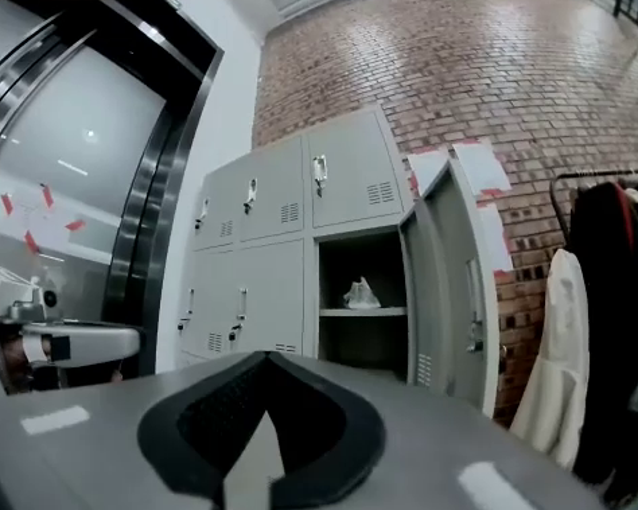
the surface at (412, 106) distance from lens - 1.06 metres
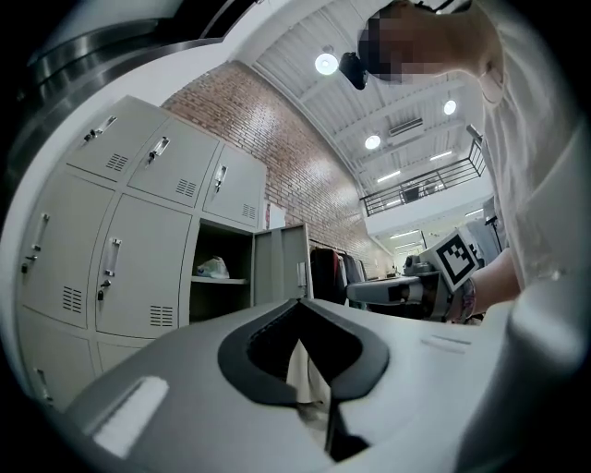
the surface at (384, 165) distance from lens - 4.63 metres
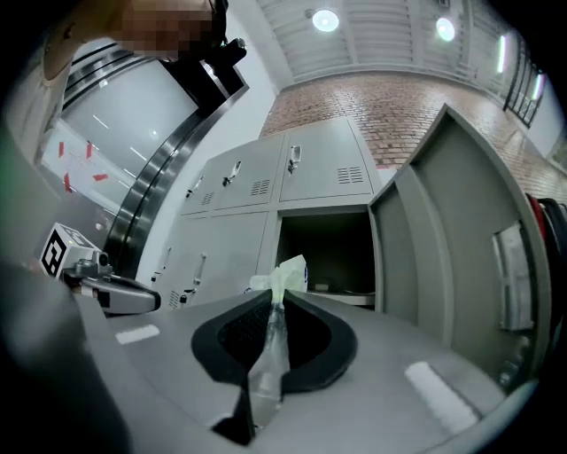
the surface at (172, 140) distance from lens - 0.72 metres
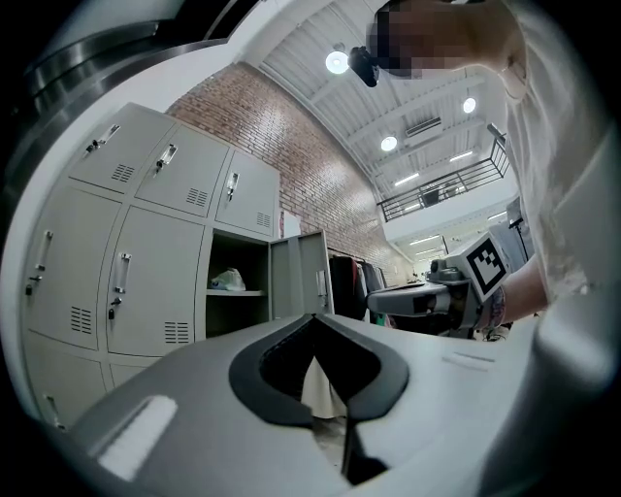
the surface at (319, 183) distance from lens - 2.05 metres
